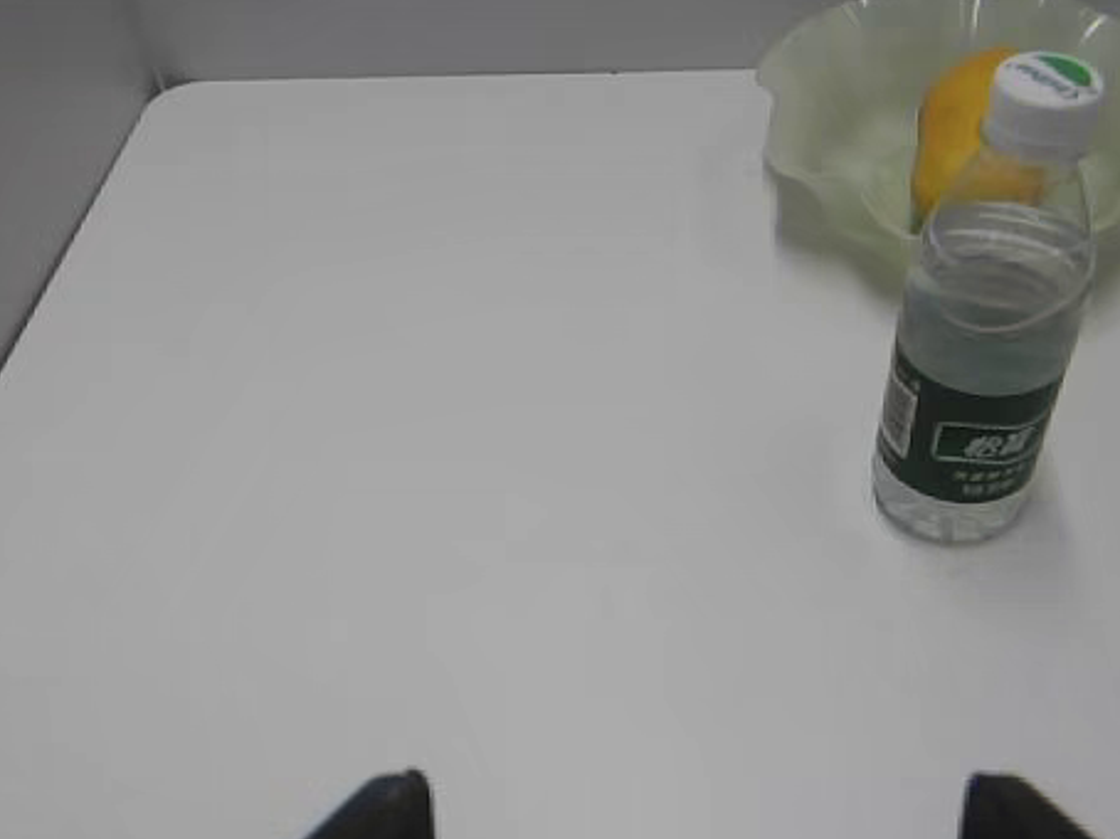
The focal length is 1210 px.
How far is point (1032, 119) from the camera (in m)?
0.337
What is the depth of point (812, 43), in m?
0.594
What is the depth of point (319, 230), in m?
0.590
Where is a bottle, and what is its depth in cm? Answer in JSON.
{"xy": [1000, 277], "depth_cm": 36.4}
